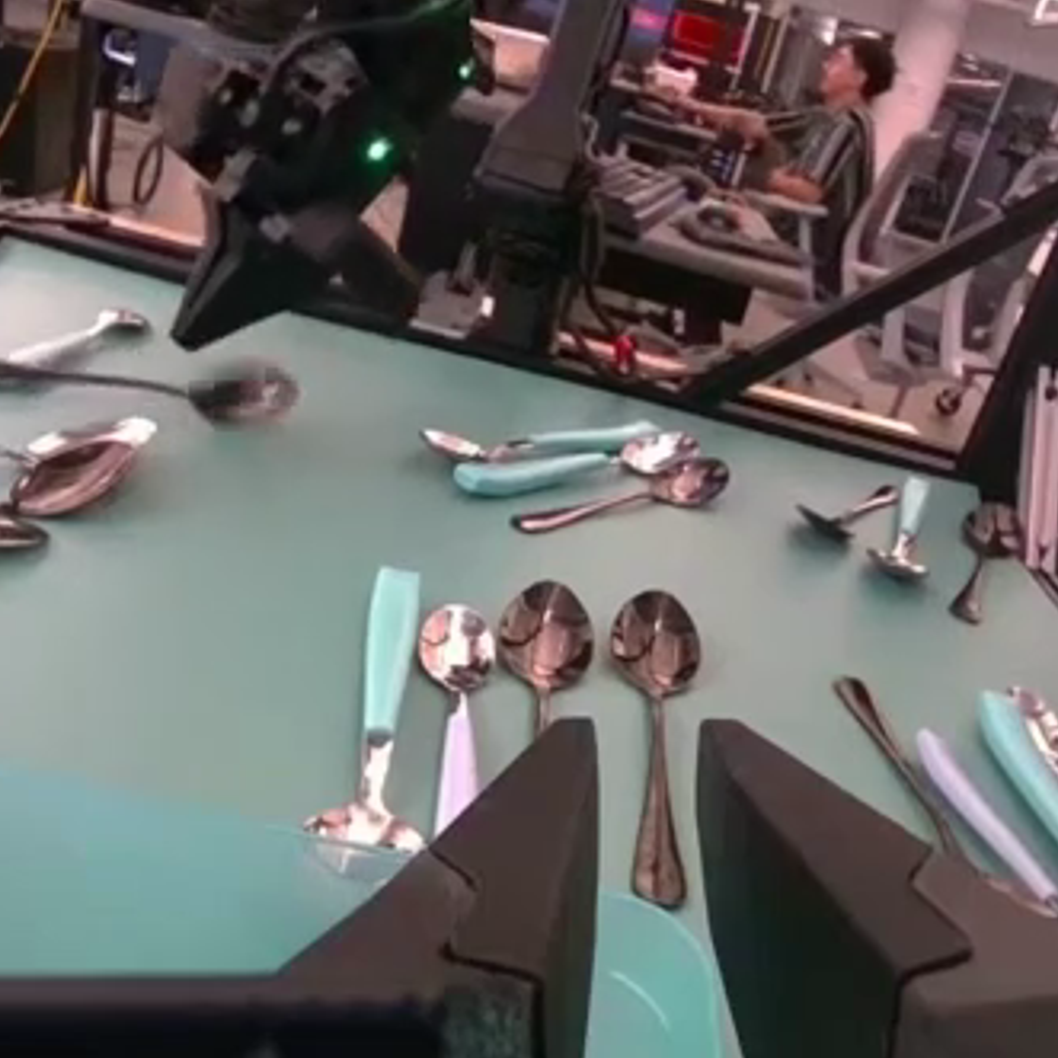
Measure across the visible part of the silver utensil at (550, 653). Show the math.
True size ~ 3.8 cm
Opposite edges: (509, 670), (592, 636)
Apparent size = sqrt((592 - 509)**2 + (670 - 636)**2) = 90 px
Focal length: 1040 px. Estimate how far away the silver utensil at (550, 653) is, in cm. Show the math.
Distance = focal length * true size / apparent size = 1040 * 3.8 / 90 = 43.9 cm
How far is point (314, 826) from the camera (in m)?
0.303
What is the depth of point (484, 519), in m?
0.521
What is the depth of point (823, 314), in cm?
71.9
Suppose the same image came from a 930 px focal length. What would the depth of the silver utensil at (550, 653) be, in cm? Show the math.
Distance = focal length * true size / apparent size = 930 * 3.8 / 90 = 39.3 cm
